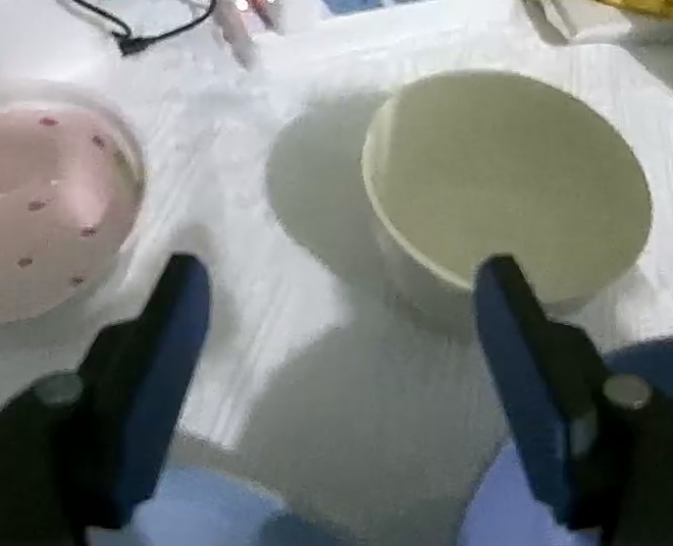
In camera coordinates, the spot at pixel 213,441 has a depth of 23 cm.
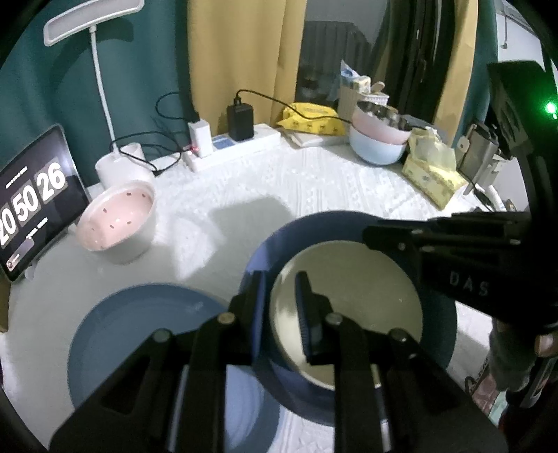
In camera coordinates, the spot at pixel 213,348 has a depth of 6 cm.
